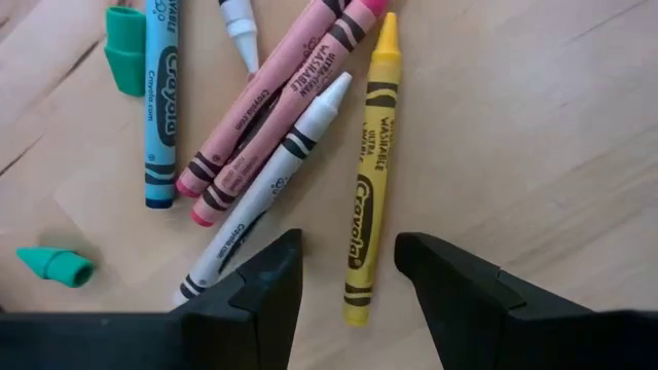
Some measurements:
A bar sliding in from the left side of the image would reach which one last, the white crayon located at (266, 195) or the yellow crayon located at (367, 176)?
The yellow crayon
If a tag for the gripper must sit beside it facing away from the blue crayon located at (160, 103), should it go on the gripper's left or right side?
Right
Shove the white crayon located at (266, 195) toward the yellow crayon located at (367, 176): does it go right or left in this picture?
Right
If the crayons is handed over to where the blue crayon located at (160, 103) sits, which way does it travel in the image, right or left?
Left
